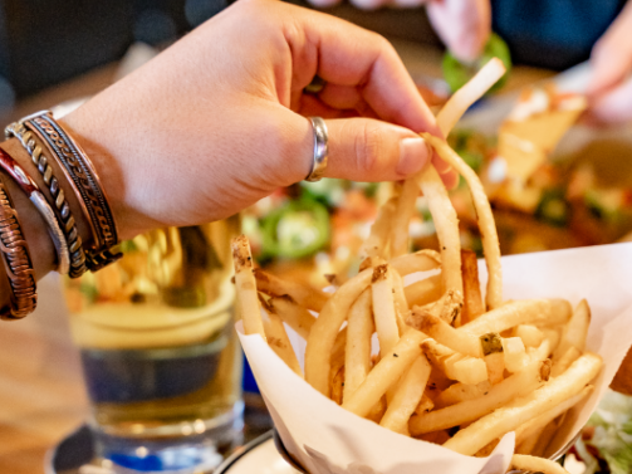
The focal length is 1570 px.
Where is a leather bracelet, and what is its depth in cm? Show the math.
Pixel: (81, 186)
Opposite edges: (44, 111), (114, 259)
Apparent span = sqrt((114 - 44)**2 + (259 - 111)**2) = 164 px
True span ~ 5.9 cm
Distance = focal length * true span / apparent span = 1570 * 5.9 / 164 = 56.5 cm
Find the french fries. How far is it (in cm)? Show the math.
Pixel: (434, 327)
Opposite edges: (241, 238), (573, 407)
Apparent span = sqrt((573 - 241)**2 + (407 - 238)**2) = 373 px
True span ~ 12.9 cm
Distance = focal length * true span / apparent span = 1570 * 12.9 / 373 = 54.3 cm
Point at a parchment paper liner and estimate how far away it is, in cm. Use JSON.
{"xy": [430, 463], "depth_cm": 51.3}
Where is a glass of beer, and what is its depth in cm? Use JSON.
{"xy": [160, 355], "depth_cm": 67.7}
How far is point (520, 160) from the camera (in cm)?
87.4
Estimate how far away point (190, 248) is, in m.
0.654
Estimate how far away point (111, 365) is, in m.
0.676
